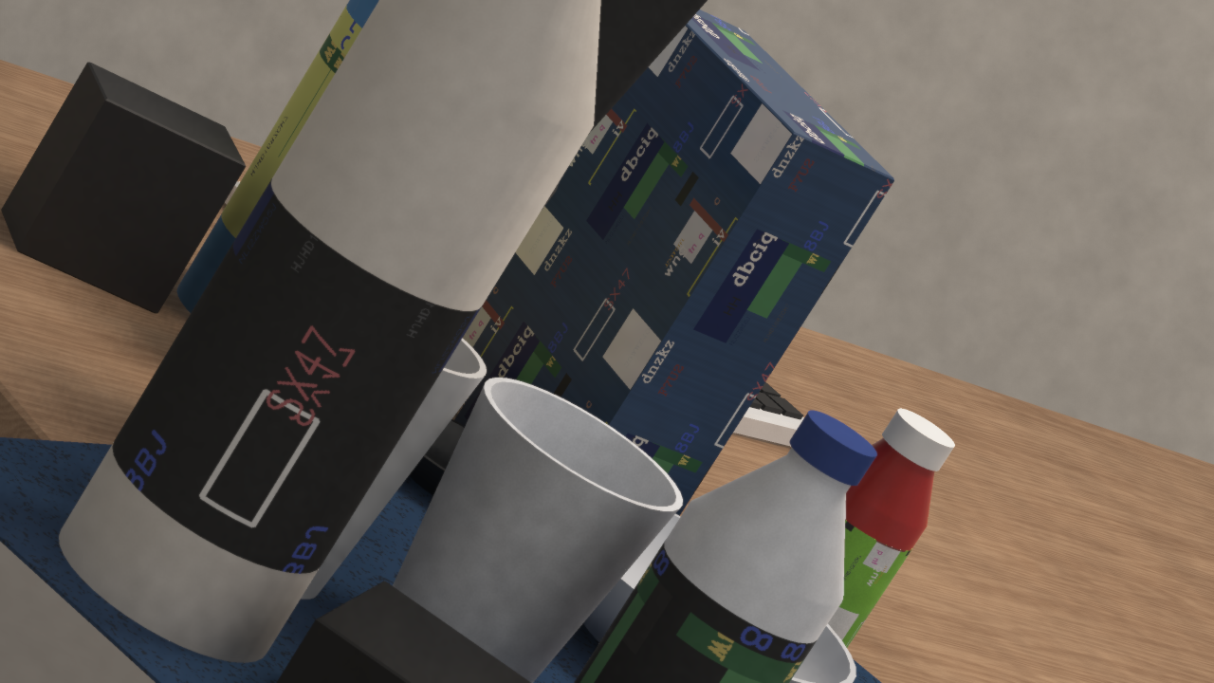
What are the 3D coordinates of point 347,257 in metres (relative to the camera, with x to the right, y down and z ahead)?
(-0.091, -0.029, 1.529)

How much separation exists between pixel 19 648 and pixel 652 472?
6.411 feet

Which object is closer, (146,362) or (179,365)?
(179,365)

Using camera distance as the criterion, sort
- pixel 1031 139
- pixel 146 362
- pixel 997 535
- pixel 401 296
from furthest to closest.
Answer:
1. pixel 1031 139
2. pixel 997 535
3. pixel 146 362
4. pixel 401 296

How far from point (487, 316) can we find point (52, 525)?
16.99 inches

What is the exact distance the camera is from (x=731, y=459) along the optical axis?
87.59 inches

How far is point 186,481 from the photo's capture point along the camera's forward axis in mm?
1553

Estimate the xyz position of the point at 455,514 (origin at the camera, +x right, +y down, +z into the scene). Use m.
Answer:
(-0.057, 0.066, 1.662)

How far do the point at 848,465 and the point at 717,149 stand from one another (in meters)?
0.334

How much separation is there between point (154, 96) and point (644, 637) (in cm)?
41.8

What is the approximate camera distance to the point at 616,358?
1914mm

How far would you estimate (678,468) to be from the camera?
1.930 meters

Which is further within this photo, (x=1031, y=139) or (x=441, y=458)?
(x=1031, y=139)

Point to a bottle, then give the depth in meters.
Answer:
(744,572), 1.592 meters

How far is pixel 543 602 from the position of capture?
5.446ft

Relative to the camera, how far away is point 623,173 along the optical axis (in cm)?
195.5

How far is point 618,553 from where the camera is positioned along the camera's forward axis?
65.37 inches

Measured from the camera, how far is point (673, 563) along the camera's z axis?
160.9cm
